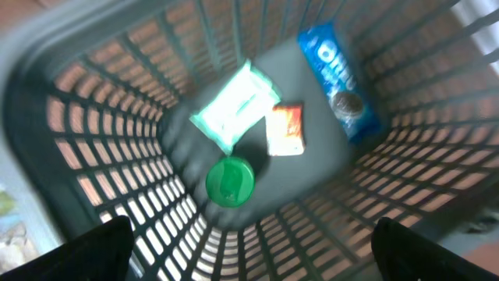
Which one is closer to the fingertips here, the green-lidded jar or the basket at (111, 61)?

the basket

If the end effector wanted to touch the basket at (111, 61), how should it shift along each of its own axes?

12.3 cm left / 3.7 cm up / 15.9 cm forward

